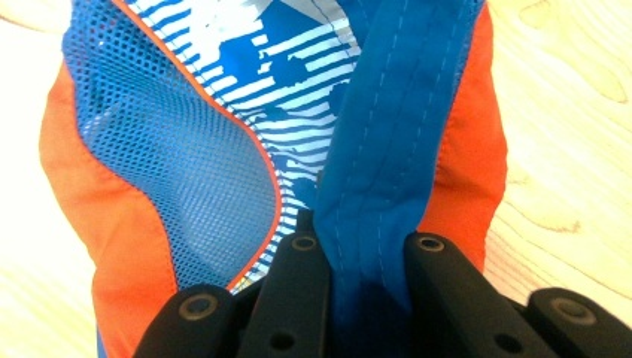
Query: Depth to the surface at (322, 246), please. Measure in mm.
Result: around 74 mm
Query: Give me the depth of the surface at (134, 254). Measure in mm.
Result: around 110 mm
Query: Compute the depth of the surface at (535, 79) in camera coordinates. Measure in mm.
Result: around 145 mm
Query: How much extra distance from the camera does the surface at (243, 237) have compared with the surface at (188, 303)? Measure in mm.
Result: around 59 mm
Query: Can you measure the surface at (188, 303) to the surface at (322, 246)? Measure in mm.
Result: around 30 mm
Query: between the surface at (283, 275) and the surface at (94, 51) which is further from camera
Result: the surface at (94, 51)
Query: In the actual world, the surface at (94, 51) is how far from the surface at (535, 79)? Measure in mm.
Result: around 174 mm
